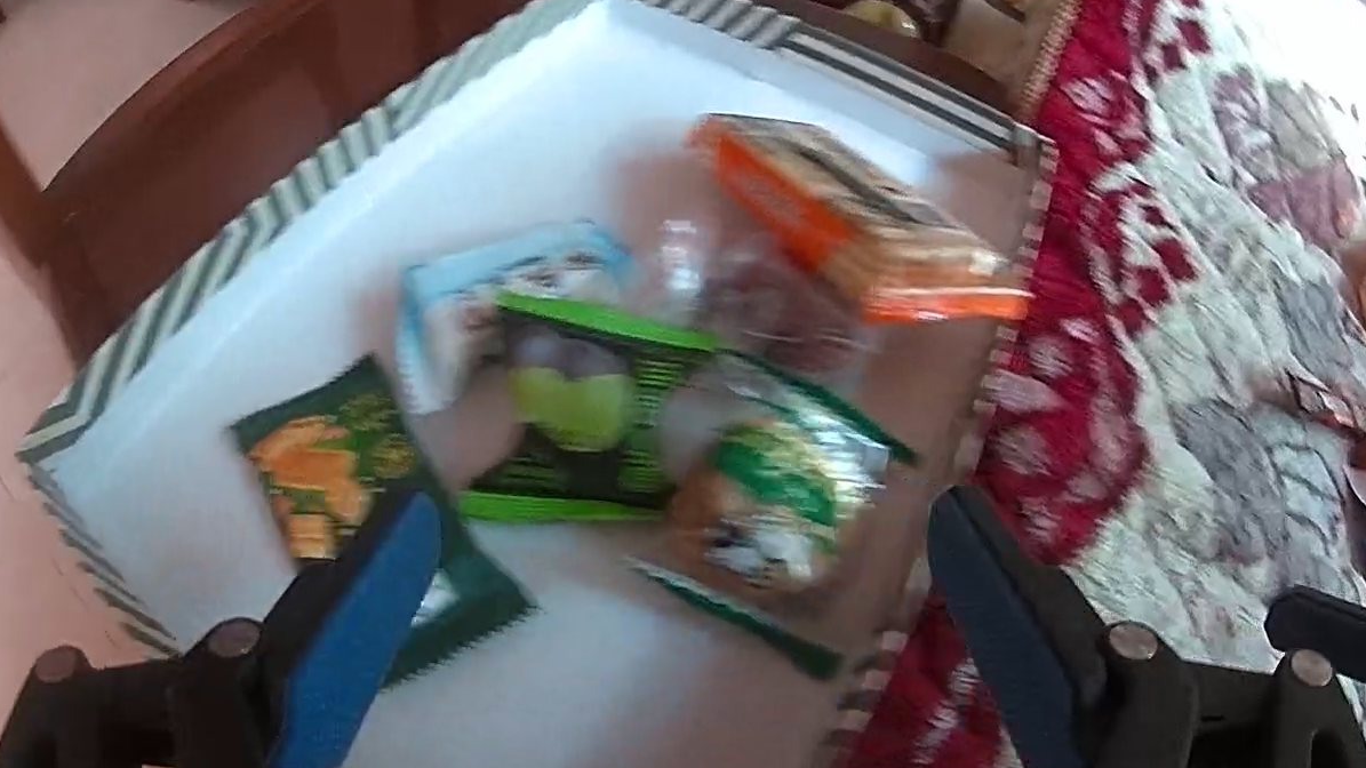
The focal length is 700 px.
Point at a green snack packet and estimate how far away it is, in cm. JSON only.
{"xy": [591, 374], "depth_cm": 17.2}
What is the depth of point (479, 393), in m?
0.20
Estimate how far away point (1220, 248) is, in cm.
31.1
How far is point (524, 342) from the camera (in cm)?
17.4
